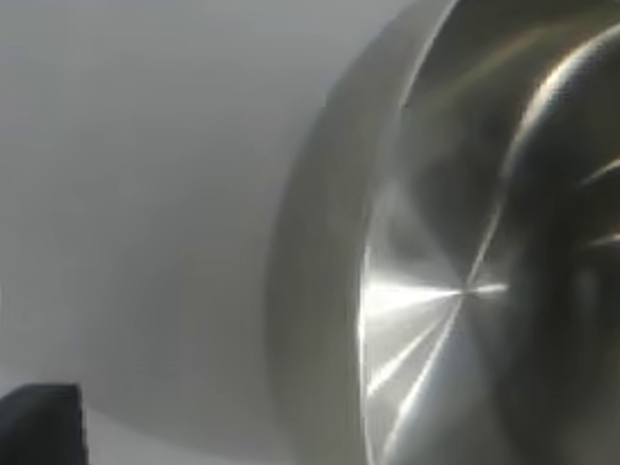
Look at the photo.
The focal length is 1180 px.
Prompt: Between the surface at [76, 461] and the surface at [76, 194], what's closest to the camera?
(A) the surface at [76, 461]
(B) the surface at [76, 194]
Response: A

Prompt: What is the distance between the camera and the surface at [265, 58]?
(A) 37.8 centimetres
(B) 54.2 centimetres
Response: A

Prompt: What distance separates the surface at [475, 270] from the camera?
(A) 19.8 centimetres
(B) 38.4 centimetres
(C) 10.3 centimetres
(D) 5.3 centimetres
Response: B

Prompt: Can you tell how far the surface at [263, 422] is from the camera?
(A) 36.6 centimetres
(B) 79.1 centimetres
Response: A

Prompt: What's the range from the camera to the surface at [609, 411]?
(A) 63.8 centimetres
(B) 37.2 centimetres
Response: B

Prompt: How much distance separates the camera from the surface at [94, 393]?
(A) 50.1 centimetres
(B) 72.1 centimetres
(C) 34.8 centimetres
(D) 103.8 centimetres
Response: C

